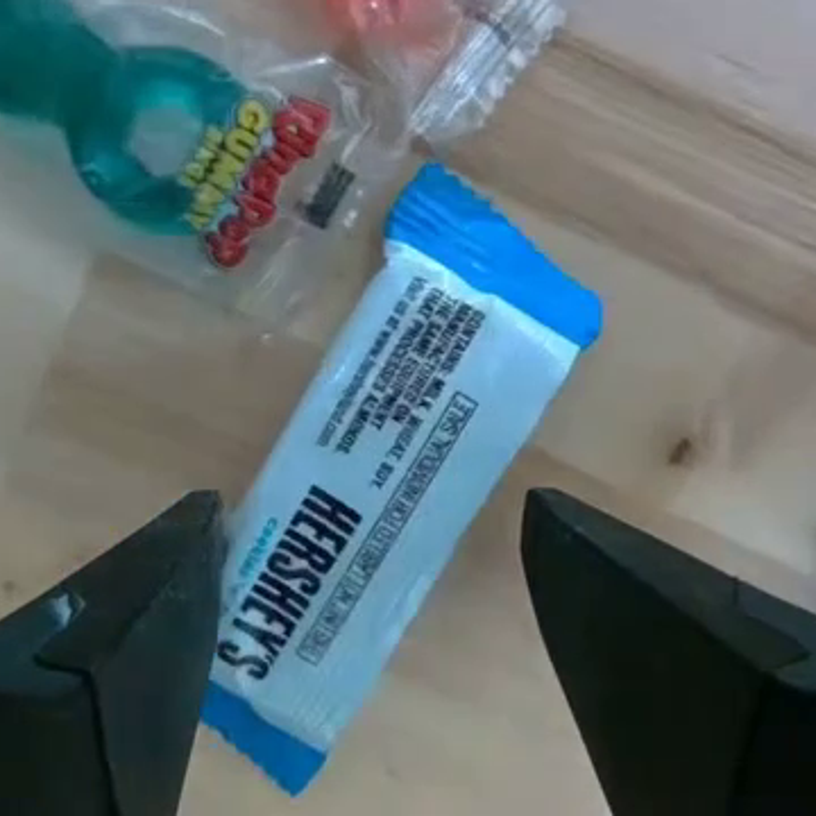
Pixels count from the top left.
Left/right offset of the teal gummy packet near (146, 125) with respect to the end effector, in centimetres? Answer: Left by 3.5 centimetres
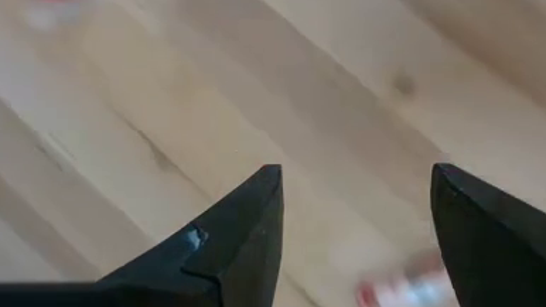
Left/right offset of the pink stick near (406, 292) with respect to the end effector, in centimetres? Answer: Right by 2.2 centimetres
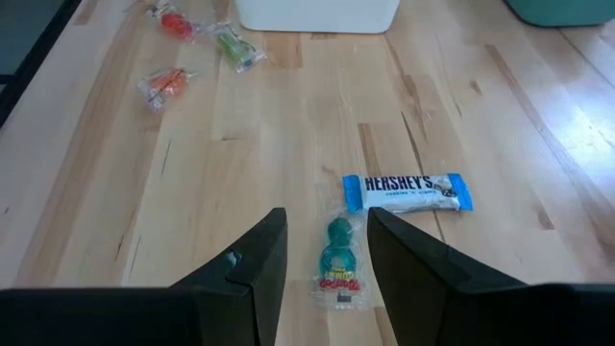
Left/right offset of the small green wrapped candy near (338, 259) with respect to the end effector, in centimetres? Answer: Right by 1.1 centimetres
